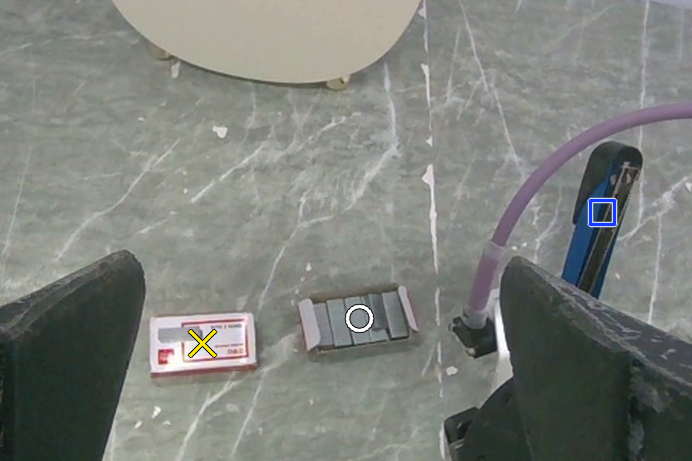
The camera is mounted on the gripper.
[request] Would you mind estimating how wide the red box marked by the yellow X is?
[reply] 1.4 inches
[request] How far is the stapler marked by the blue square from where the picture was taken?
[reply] 16.5 inches
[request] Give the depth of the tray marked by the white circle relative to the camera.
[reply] 17.9 inches
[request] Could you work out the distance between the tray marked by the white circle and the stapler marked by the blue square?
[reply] 7.2 inches
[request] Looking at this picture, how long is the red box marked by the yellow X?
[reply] 2.6 inches
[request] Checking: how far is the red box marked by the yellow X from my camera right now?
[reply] 16.2 inches
